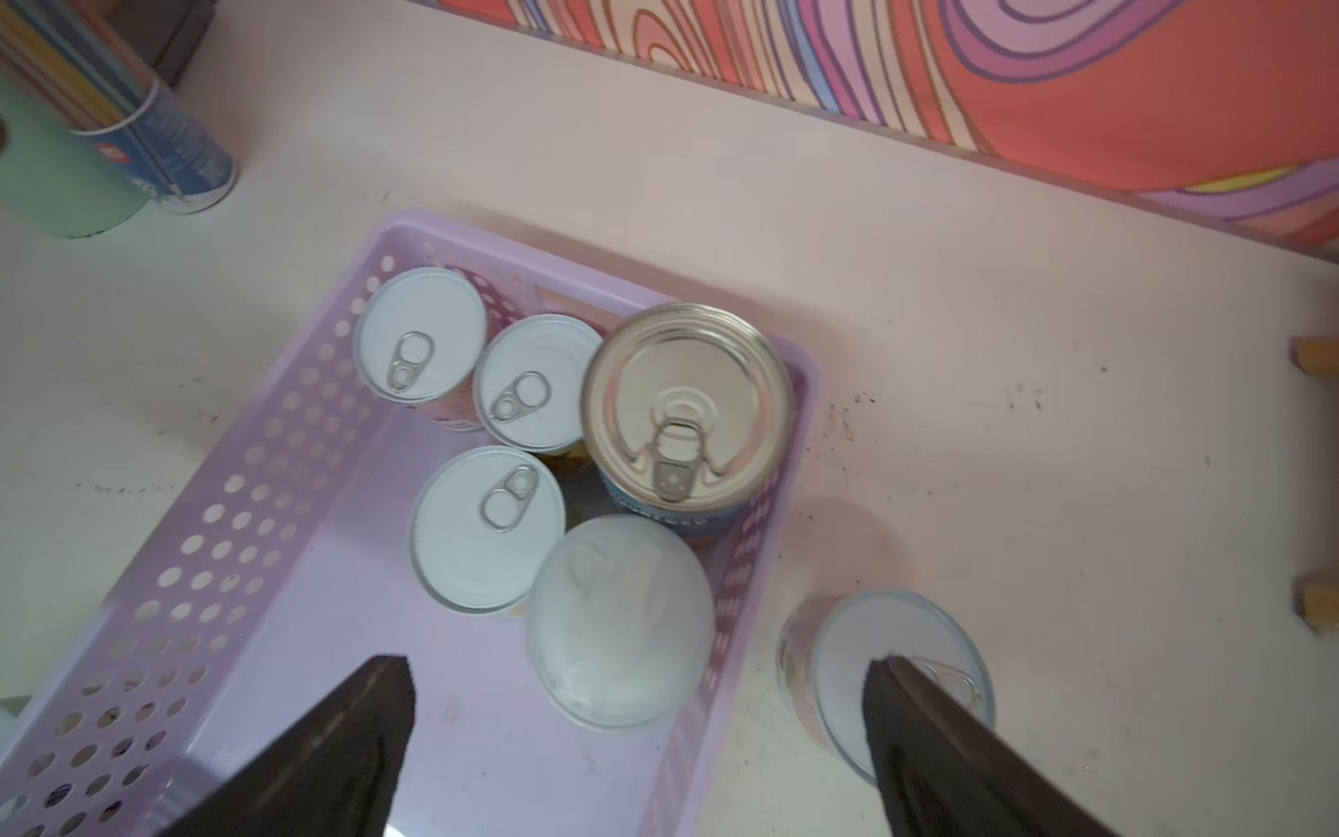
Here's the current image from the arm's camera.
What distance separates the pink-labelled can at x=420, y=335 from the taller blue-labelled can at x=164, y=152? Use centimetres. Reply in plain English.
=> The vector from the pink-labelled can at x=420, y=335 to the taller blue-labelled can at x=164, y=152 has a length of 28.3 centimeters.
need width of the pink-labelled can at x=420, y=335
Use centimetres. Reply in plain English.
=> To grasp the pink-labelled can at x=420, y=335, the gripper must open about 7.4 centimeters.
Which is closer to the camera if you compare the taller blue-labelled can at x=164, y=152 and the pink-labelled can at x=420, y=335? Reply in plain English.
=> When the taller blue-labelled can at x=164, y=152 and the pink-labelled can at x=420, y=335 are compared by distance to the camera, the closer is the pink-labelled can.
Estimate the camera's range to the lavender basket. Use centimetres. Reply in plain English.
=> From the viewpoint of this photo, the lavender basket is 26.7 centimeters away.
